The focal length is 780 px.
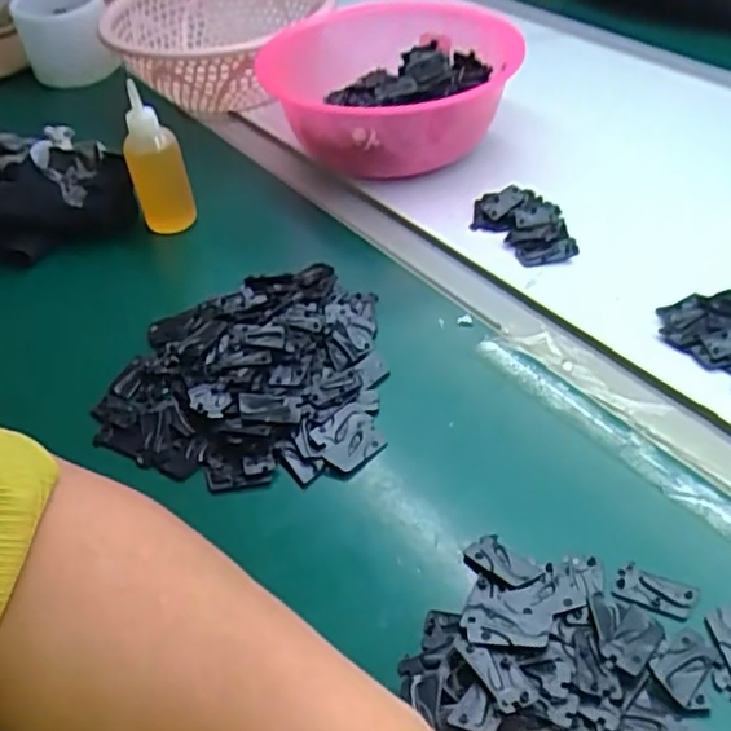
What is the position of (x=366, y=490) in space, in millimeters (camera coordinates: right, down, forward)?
(1, 64, 396)

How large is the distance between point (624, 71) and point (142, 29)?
45.8cm

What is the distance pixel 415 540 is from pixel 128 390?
19.7 cm

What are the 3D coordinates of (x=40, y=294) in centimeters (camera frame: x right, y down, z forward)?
(-23.7, -5.2, 56.6)

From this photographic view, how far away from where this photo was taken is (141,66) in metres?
0.639

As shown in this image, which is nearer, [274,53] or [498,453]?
[498,453]

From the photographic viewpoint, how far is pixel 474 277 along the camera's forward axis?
51.0 centimetres

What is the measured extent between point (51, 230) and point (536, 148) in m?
0.370

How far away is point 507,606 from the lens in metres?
0.332

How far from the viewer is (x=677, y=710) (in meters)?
0.302

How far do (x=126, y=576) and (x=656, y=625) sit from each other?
0.717ft

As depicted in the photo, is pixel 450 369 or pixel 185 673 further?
pixel 450 369

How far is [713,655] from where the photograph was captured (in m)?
0.316

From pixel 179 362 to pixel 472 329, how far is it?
0.177 metres

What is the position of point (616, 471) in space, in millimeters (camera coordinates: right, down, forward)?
(124, 52, 383)

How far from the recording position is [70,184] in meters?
0.582

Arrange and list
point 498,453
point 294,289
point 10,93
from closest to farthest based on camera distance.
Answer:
point 498,453
point 294,289
point 10,93

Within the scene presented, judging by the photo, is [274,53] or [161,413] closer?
[161,413]

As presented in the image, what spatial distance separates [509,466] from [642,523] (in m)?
0.068

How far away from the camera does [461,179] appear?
1.961 feet

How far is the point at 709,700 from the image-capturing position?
304mm

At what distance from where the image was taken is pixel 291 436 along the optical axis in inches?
16.21

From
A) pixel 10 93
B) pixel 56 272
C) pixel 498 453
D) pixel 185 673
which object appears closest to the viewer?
pixel 185 673
